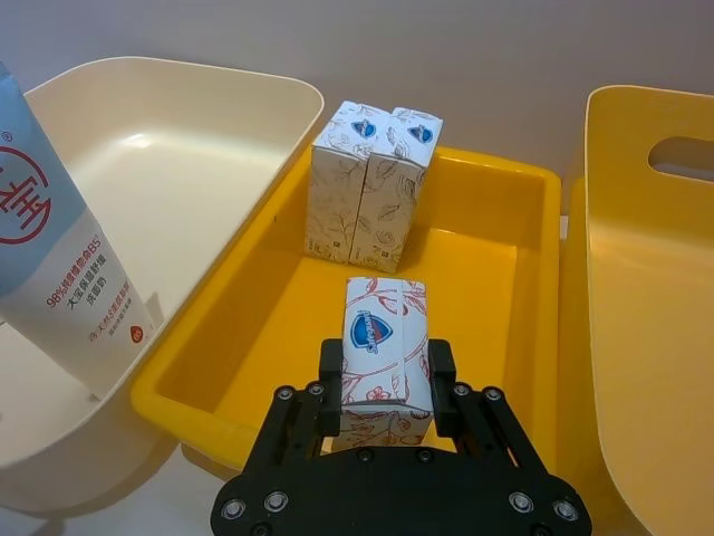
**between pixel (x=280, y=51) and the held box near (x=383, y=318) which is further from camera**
pixel (x=280, y=51)

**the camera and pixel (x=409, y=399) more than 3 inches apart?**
yes

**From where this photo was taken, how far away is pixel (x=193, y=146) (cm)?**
44.4

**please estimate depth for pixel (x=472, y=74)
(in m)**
0.329

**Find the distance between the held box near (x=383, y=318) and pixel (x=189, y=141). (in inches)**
14.3

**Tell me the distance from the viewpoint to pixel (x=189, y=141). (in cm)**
44.7

